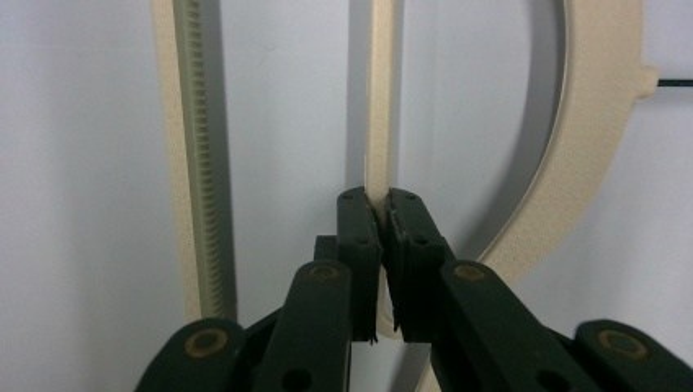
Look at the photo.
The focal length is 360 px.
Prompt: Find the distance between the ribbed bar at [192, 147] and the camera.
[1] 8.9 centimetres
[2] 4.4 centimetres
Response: 1

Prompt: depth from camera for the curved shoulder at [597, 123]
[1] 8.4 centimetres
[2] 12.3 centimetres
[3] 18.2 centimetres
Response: 1

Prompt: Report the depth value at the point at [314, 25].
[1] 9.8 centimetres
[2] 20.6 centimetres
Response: 1

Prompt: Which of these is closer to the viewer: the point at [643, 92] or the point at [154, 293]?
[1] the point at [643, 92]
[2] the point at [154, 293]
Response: 1

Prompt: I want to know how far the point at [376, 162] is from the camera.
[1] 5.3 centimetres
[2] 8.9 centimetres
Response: 2

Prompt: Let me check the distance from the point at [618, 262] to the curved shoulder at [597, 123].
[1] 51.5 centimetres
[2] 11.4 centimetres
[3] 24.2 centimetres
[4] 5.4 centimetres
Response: 4

